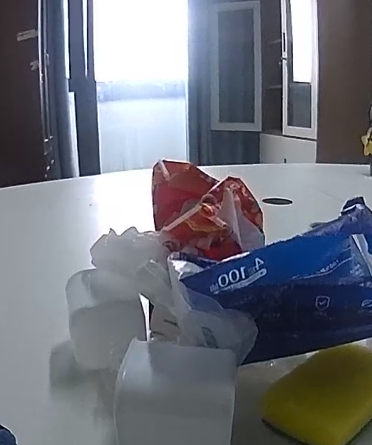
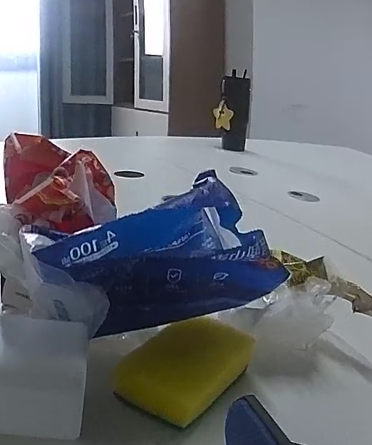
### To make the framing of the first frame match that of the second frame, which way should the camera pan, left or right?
right

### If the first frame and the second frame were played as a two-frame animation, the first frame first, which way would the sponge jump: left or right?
left

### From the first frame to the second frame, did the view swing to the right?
yes

